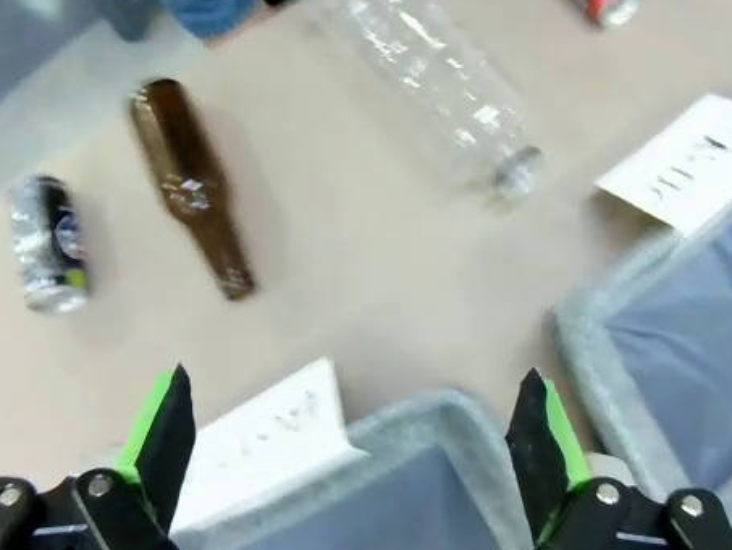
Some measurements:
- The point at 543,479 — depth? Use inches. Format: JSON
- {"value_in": 4.6}
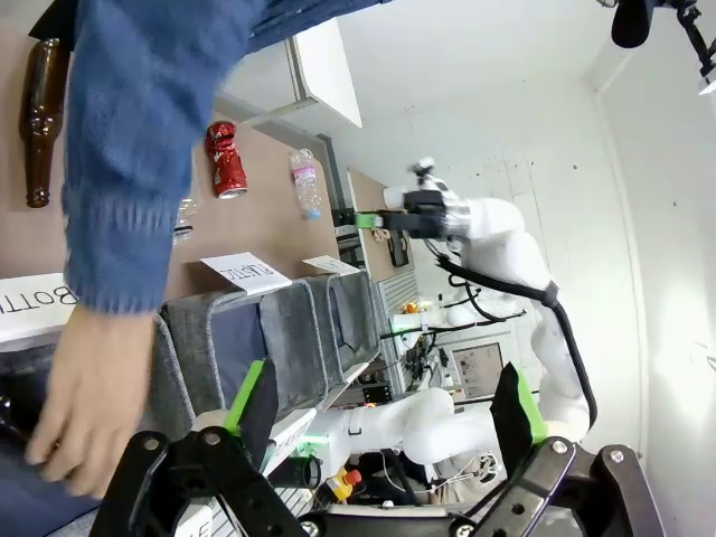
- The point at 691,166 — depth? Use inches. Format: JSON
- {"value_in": 65.6}
